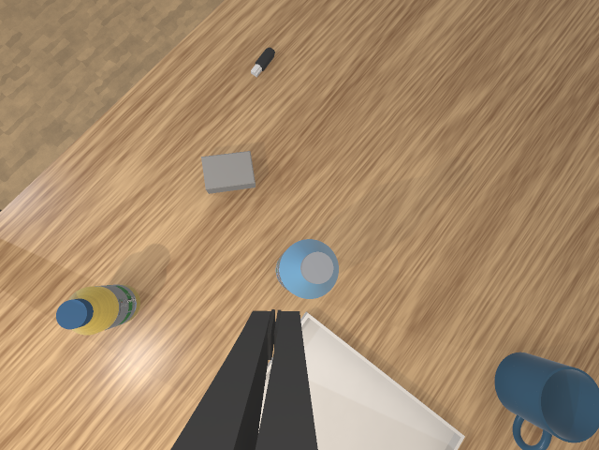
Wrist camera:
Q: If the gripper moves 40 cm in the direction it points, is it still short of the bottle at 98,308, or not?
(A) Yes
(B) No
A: B
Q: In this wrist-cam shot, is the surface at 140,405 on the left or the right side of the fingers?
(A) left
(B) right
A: A
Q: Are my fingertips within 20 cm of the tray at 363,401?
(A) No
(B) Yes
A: A
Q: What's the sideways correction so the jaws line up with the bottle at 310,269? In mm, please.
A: 16 mm right
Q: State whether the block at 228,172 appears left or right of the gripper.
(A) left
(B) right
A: A
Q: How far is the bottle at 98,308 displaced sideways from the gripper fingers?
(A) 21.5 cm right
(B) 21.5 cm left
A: B
